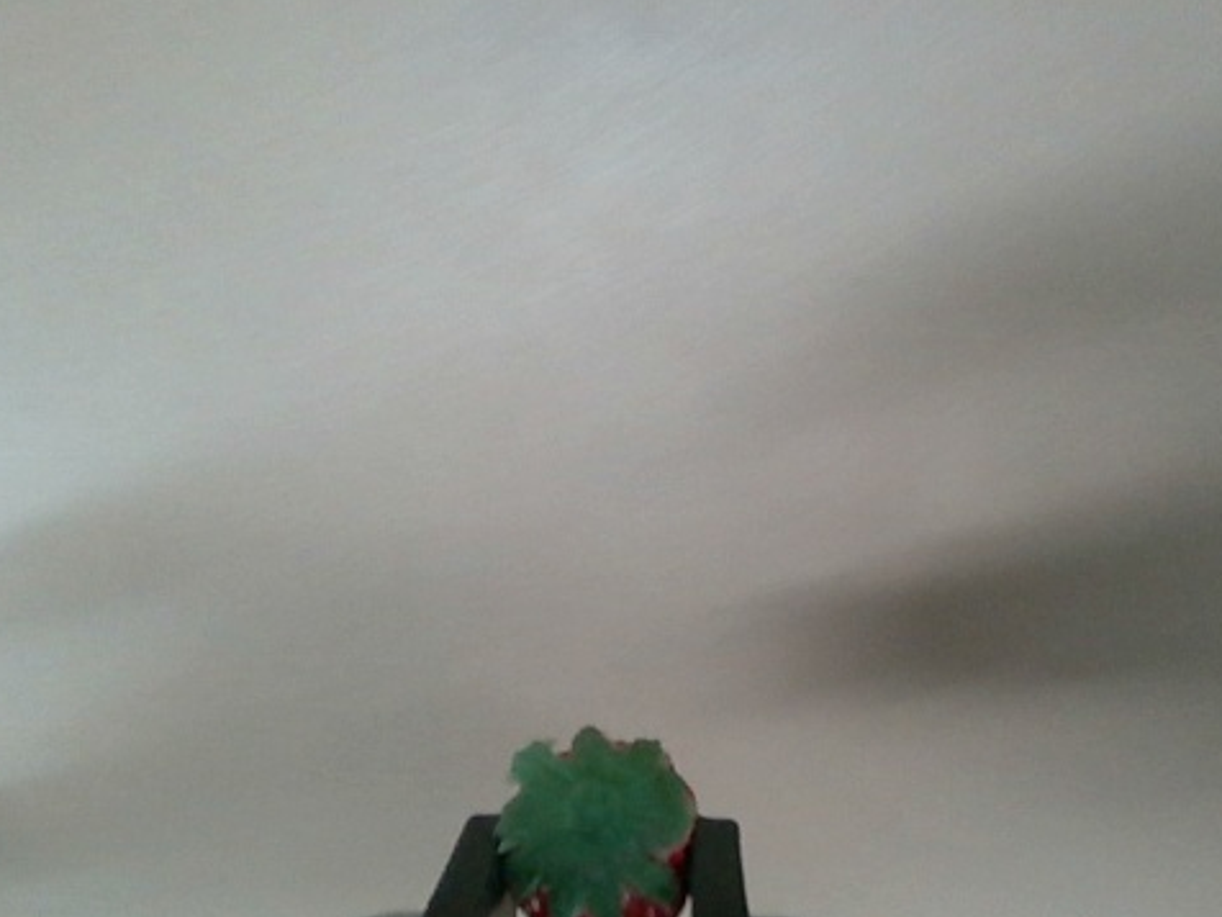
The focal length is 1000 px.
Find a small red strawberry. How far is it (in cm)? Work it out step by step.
Pixel: (599, 820)
Edge pixels: (498, 829), (686, 857)
Size in the image = √((686 - 498)² + (857 - 829)²) = 190 px
Real size ≈ 2.8 cm
Distance = focal length · real size / size in the image = 1000 · 2.8 / 190 = 14.7 cm
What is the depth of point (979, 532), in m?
0.232
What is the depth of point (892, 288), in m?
0.220
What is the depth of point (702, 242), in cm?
22.7
